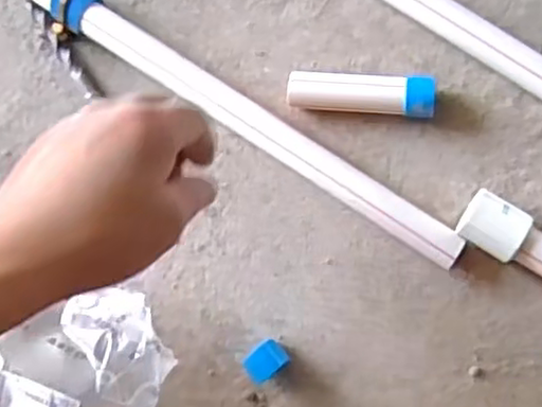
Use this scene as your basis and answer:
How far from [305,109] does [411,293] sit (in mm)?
149

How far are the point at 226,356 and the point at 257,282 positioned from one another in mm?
58

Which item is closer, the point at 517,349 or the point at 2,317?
the point at 2,317

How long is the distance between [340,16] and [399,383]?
264 mm

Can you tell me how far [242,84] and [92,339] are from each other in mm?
204

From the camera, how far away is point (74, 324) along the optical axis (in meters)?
0.478

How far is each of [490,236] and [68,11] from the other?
33.7 cm

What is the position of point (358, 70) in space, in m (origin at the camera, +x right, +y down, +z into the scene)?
(0.063, -0.096, 0.513)

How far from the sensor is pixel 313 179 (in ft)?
1.614

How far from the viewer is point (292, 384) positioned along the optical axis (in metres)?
0.518

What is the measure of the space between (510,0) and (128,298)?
1.083 ft

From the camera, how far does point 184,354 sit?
533mm

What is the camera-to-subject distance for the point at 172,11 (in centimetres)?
53.9

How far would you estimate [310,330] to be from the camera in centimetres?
51.6

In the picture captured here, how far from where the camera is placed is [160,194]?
352mm

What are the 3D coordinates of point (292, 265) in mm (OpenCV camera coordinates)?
(16, 44, 520)

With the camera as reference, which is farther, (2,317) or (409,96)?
(409,96)

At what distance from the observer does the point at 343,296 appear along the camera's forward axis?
51.2 centimetres

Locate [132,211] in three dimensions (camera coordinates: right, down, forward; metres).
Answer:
(-0.063, 0.003, 0.340)

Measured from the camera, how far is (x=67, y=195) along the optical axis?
0.326m
